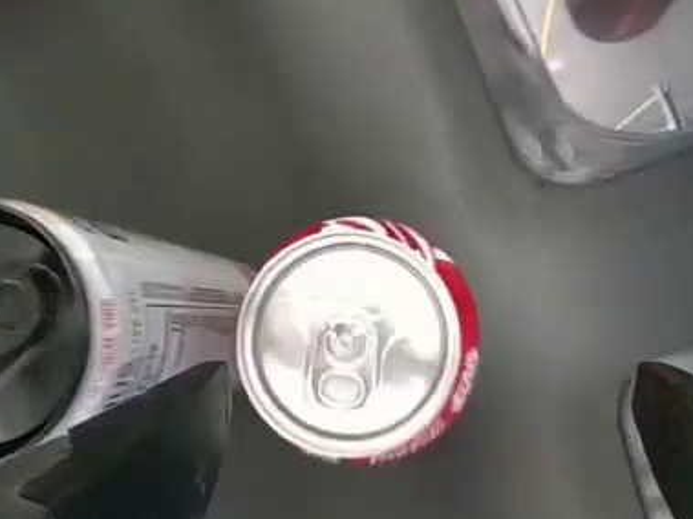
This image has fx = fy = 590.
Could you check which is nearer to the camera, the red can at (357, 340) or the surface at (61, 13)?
The red can at (357, 340)
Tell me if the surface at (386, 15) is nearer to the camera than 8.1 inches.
No
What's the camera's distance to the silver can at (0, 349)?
4.9 inches
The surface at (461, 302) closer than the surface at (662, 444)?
No
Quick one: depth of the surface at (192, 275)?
6.6 inches
